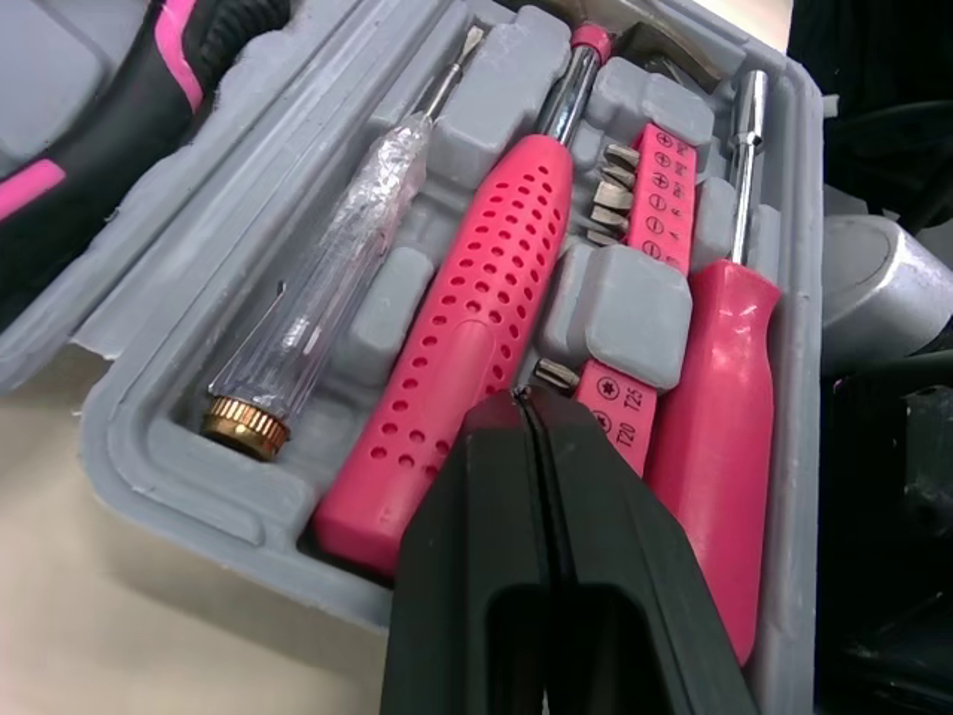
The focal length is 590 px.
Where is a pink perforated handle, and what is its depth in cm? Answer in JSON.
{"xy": [477, 329], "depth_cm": 10.7}
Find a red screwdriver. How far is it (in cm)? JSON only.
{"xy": [721, 446], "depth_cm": 10.7}
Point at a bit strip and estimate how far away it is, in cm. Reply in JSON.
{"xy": [645, 210], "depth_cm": 13.6}
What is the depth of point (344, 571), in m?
0.086
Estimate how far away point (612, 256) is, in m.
0.123
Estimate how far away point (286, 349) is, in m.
0.103
